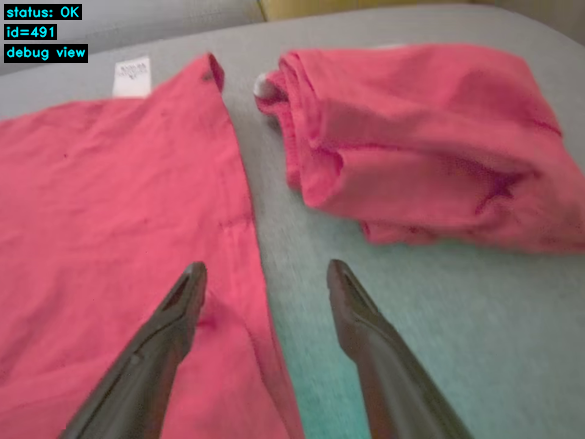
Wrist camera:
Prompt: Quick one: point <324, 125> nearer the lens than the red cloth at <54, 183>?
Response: yes

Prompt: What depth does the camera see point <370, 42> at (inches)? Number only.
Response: 12.1

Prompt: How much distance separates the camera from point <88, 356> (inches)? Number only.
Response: 4.6

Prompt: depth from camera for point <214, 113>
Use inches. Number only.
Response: 7.5

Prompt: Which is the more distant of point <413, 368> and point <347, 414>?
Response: point <347, 414>

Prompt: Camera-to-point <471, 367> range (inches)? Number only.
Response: 5.0

